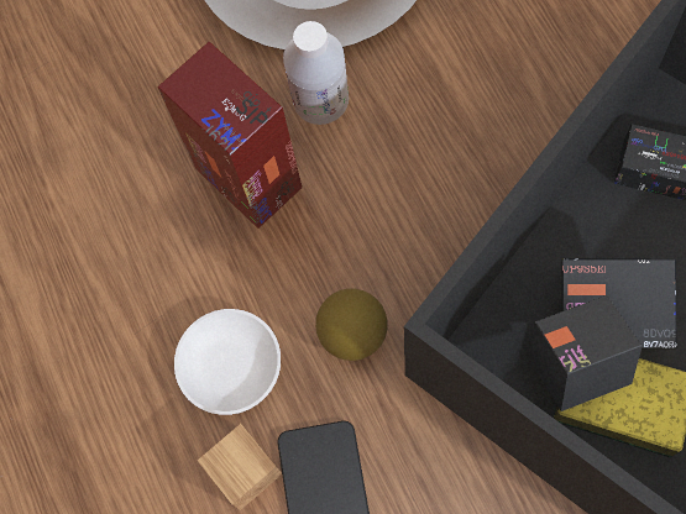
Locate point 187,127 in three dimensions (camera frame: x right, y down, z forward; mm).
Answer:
(-133, -111, 926)

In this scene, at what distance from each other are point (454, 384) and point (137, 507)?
0.306 meters

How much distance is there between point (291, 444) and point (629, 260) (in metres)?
0.329

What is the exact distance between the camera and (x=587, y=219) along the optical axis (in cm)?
101.4

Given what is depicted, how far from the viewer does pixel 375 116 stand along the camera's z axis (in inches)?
41.87

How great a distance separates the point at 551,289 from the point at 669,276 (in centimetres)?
12.1

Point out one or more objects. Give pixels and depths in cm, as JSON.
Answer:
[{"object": "sponge", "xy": [640, 410], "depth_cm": 92.0}, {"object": "cube", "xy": [239, 467], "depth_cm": 91.5}, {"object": "phone", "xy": [328, 510], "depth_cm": 93.9}, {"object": "box", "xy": [629, 292], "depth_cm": 90.9}]

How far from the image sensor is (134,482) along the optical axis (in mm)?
964

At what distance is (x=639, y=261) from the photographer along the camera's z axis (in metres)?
0.907

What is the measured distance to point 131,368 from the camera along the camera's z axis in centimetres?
99.7

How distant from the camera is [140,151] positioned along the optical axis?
3.500ft

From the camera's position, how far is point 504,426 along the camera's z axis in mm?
872

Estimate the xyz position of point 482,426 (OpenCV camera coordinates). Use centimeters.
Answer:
(11.8, 14.4, 93.3)

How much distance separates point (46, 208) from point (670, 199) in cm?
59.3

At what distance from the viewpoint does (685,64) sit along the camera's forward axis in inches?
40.36
